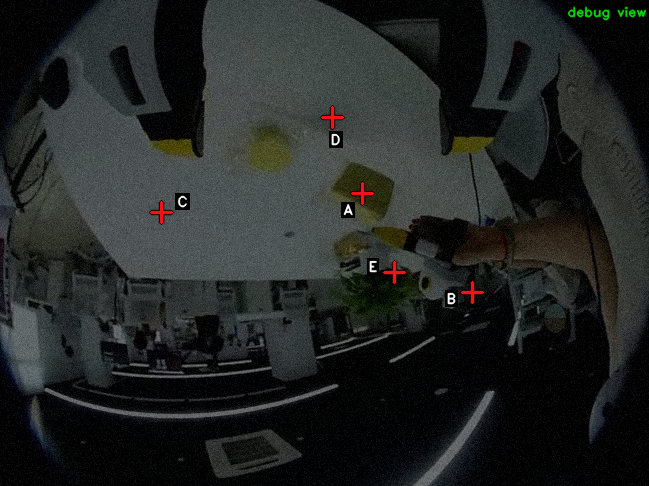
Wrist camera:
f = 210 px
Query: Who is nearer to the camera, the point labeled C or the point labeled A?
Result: point labeled A
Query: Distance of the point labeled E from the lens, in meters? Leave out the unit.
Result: 0.922
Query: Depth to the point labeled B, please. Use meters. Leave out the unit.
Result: 5.085
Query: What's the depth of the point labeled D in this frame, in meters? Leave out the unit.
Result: 0.317
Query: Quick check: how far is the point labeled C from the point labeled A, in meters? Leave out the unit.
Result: 0.487
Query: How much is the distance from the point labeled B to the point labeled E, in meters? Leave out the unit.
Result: 5.950
